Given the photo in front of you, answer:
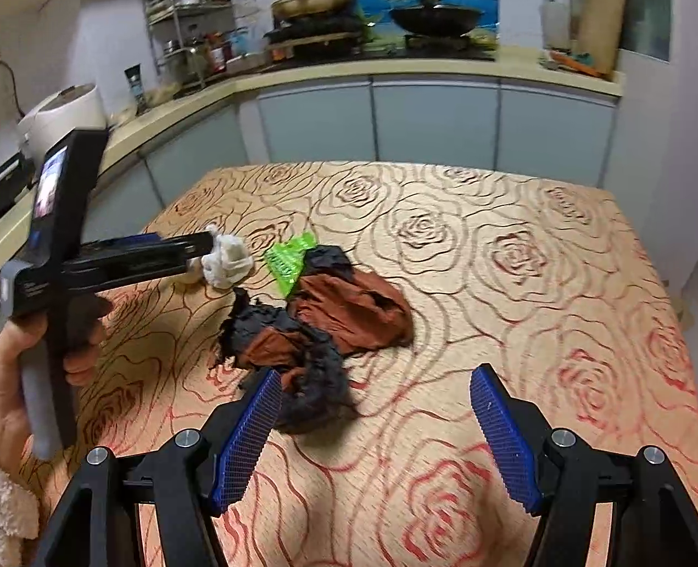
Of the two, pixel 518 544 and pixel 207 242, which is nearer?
pixel 518 544

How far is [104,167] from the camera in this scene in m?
0.506

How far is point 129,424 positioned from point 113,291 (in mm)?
196

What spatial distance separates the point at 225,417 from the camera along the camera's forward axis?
0.289ft

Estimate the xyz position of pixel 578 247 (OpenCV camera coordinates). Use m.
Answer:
(0.228, -0.037, 0.280)

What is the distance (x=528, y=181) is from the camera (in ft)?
1.265

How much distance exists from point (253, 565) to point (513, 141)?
105.9 centimetres

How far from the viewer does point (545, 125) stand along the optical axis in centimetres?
78.0

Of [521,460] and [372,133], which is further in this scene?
[372,133]

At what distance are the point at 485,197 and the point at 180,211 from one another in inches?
16.67

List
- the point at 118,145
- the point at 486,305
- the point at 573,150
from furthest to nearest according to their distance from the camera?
the point at 573,150 → the point at 118,145 → the point at 486,305

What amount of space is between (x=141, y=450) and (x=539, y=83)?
108.8 cm

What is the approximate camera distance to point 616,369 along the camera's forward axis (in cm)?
18.0

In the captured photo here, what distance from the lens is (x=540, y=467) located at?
0.064m

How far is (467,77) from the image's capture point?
30.03 inches

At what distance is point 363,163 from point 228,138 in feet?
2.255

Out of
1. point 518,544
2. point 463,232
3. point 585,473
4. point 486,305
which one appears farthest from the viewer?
point 463,232

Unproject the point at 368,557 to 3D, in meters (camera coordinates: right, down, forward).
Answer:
(0.006, 0.141, 0.132)

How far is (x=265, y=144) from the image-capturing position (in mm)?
1033

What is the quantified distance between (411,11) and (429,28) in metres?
0.097

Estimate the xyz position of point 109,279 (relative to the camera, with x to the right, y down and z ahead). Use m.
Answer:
(-0.139, -0.003, 0.160)

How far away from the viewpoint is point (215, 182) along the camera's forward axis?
512mm

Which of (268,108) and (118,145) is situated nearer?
(118,145)
